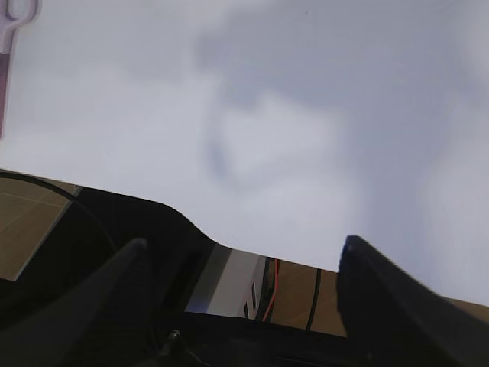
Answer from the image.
Only counting the approach direction, the pink scissors at <11, 31> is forward of the fingertip plane by 0.18 m.
Measured against the claw, the pink scissors at <11, 31> lies left.
In the tool frame, the up-or-down offset from the tool line to the pink scissors at <11, 31> is 0.05 m up.
